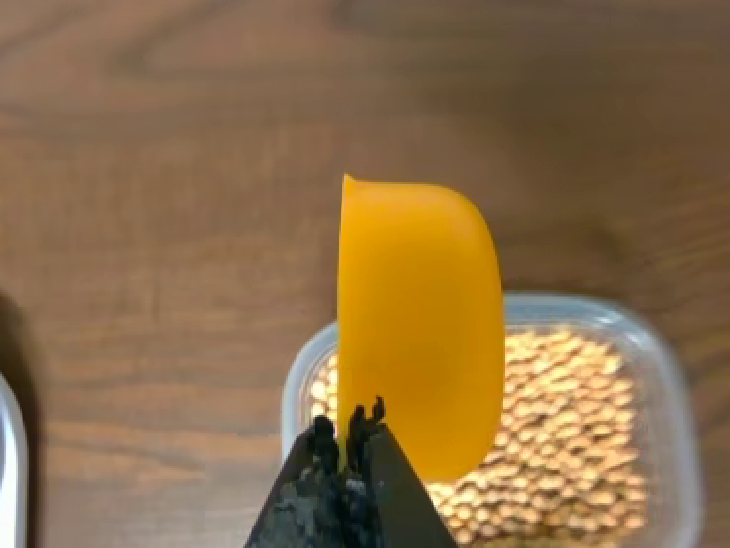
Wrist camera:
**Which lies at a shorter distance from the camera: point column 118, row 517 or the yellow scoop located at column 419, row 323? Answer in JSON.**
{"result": "yellow scoop located at column 419, row 323"}

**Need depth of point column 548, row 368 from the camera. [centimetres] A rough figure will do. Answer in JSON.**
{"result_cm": 29}

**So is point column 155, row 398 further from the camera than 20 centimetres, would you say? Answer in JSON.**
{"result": true}

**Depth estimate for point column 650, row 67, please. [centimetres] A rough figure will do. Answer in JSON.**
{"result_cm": 36}

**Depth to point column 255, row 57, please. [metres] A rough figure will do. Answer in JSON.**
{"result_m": 0.37}

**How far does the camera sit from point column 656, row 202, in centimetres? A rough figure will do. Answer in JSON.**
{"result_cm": 34}

